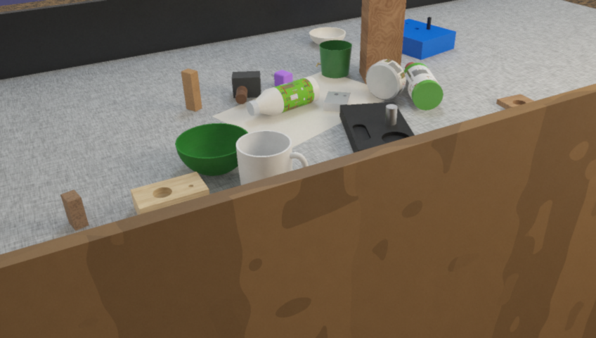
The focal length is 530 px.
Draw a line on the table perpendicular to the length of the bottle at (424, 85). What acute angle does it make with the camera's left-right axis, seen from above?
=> 1 deg
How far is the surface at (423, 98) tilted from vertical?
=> 0 deg
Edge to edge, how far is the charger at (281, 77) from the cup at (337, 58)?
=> 9.6 cm
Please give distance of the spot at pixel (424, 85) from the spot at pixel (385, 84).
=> 9.1 cm
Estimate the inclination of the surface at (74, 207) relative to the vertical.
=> 0 deg
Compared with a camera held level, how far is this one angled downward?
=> 31 deg
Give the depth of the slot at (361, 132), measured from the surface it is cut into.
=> 0.6 cm
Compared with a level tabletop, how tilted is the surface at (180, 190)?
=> 0 deg
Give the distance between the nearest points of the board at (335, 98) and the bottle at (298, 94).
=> 1.4 cm
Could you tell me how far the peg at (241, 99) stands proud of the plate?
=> 4.6 cm
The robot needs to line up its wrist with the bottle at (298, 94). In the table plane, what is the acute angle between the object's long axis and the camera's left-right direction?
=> 37 deg
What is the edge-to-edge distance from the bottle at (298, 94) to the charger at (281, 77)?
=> 5.9 cm
